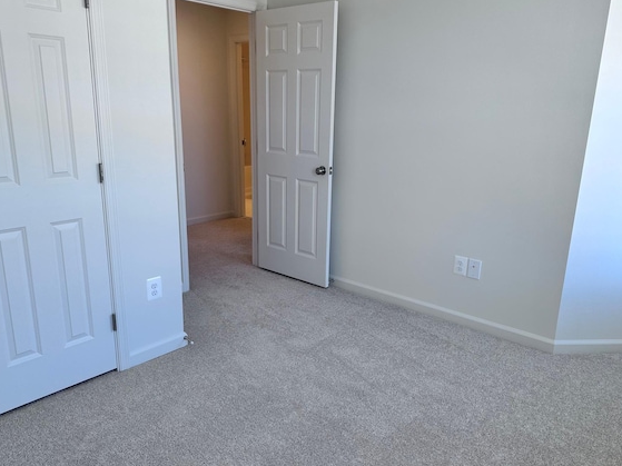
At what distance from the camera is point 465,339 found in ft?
9.81

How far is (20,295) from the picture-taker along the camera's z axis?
2.15 meters

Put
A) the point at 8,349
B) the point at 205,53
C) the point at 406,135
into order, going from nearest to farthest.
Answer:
the point at 8,349 < the point at 406,135 < the point at 205,53

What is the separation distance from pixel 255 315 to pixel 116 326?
1.01 meters

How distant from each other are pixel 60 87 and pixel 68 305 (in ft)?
3.32

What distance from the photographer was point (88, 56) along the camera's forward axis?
7.22 feet

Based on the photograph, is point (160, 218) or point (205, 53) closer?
point (160, 218)

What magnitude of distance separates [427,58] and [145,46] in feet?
5.58

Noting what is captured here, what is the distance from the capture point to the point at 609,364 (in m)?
2.73

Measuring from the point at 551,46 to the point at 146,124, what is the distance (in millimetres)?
2173

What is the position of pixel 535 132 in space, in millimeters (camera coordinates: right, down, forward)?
(1259, -561, 2722)

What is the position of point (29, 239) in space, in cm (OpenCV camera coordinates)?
(-125, 3, 213)

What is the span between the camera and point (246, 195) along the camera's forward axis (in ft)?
24.4

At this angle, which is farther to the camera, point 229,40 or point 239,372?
point 229,40

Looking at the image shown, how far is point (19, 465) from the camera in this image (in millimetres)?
1861

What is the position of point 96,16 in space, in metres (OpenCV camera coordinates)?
(-0.97, -0.98, 2.20)

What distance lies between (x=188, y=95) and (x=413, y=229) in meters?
3.36

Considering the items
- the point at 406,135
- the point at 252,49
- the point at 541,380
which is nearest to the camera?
the point at 541,380

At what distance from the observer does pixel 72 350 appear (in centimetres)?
237

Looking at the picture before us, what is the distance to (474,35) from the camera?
112 inches

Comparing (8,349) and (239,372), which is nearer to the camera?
(8,349)

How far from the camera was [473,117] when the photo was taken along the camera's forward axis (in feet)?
9.63

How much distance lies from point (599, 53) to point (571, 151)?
0.49 metres
